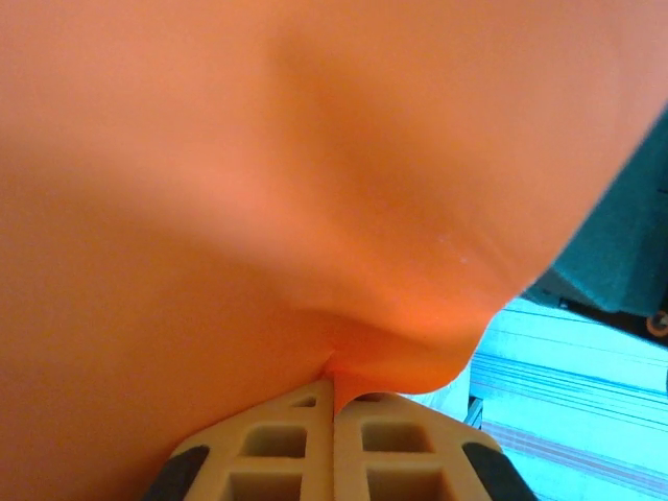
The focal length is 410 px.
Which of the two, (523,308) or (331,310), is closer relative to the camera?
(331,310)

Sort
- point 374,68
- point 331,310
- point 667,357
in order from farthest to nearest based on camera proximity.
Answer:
point 667,357
point 331,310
point 374,68

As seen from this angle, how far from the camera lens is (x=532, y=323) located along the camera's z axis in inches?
21.59

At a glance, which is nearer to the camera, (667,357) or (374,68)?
(374,68)

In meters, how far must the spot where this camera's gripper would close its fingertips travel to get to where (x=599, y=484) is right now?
0.628

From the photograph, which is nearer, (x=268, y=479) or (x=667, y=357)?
(x=268, y=479)

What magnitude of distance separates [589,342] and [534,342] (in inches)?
2.51

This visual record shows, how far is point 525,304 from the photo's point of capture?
0.551 metres

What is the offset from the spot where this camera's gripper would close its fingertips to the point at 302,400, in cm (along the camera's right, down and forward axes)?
(-0.6, -0.4, -1.4)

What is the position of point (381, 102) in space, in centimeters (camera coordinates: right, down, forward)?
(0.6, -1.8, 5.0)

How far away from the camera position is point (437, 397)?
1.367 feet

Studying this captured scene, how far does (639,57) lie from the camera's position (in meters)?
0.048

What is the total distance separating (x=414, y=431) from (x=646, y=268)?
0.044m

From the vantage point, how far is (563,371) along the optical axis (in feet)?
1.764

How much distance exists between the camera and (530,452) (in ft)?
1.903

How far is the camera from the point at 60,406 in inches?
2.18

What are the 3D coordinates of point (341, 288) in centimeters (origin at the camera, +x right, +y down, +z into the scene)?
(0.2, 0.7, 6.9)

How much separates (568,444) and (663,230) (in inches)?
24.75

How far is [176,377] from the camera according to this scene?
65 millimetres

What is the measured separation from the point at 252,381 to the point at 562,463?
0.653 metres

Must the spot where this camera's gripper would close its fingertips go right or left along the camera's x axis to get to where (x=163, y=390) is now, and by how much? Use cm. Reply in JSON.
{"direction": "left", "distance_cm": 2.7}

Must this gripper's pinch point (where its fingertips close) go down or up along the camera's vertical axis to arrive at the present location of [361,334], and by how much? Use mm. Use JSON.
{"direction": "up", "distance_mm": 18}

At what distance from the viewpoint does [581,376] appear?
52.7 centimetres

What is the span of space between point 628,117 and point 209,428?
7.7cm

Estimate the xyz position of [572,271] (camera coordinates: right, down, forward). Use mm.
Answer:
(32, 3, 54)

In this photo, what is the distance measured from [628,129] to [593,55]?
10mm

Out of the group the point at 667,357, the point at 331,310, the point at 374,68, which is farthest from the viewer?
the point at 667,357
